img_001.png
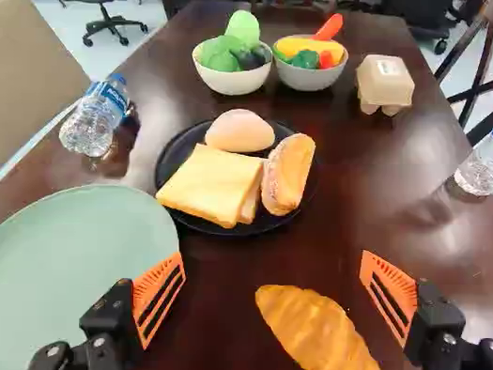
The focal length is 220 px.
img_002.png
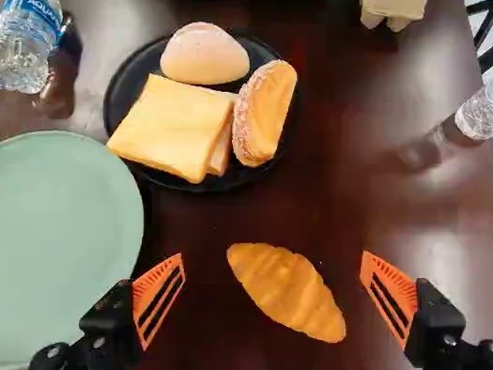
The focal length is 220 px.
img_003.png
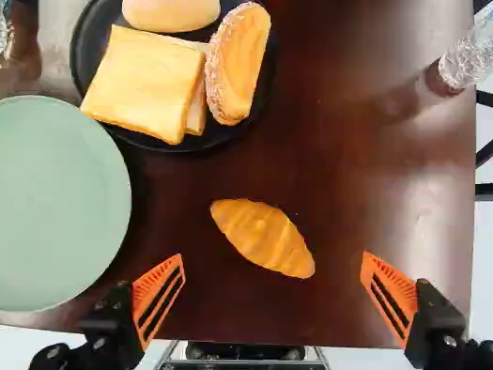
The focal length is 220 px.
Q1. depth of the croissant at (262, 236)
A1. 241 mm

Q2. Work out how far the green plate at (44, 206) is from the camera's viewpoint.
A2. 298 mm

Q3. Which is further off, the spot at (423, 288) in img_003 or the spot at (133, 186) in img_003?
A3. the spot at (133, 186) in img_003

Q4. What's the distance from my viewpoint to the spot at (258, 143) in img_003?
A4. 303 mm

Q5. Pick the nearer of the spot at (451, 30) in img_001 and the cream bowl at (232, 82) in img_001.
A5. the cream bowl at (232, 82) in img_001

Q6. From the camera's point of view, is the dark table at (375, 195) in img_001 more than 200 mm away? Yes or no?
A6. yes

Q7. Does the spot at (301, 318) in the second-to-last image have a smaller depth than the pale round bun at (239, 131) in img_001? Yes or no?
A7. yes

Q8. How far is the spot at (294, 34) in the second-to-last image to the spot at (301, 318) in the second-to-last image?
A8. 410 mm

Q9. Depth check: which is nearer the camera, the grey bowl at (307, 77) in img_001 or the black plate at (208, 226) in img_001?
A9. the black plate

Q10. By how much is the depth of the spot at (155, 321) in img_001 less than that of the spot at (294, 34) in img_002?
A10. 237 mm

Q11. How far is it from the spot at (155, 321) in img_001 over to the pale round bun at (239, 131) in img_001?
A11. 286 mm

